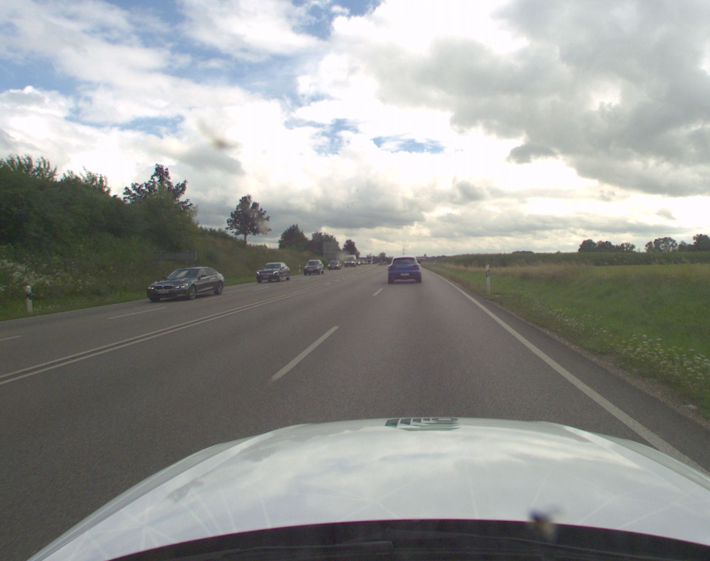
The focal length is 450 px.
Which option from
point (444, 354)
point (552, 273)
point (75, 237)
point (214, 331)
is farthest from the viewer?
point (75, 237)

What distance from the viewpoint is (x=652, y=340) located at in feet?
22.4

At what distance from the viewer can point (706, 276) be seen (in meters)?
8.52

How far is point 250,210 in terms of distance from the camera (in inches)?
2323

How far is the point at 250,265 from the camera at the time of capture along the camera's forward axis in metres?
49.7

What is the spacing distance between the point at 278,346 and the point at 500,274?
24.0 metres

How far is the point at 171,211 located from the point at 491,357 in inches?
1373

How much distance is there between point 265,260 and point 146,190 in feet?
75.6

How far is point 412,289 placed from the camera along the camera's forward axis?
19857 mm

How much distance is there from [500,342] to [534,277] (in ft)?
47.8

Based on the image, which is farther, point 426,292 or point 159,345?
point 426,292

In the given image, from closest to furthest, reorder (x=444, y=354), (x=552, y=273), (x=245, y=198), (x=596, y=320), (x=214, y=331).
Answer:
(x=444, y=354) → (x=596, y=320) → (x=214, y=331) → (x=552, y=273) → (x=245, y=198)

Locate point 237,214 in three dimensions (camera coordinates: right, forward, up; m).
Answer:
(-14.46, 59.15, 8.46)

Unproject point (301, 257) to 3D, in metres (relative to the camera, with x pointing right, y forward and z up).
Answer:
(-8.93, 81.43, 4.16)

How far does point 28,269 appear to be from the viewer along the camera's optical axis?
22.3m

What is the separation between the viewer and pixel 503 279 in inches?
996

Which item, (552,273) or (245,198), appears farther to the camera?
(245,198)

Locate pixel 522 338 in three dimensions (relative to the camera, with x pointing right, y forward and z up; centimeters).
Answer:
(290, 736, -98)

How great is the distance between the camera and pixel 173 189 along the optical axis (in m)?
40.2

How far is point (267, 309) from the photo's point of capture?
47.3 ft

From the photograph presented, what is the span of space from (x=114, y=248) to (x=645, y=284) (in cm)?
3035

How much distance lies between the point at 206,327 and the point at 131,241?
2525cm
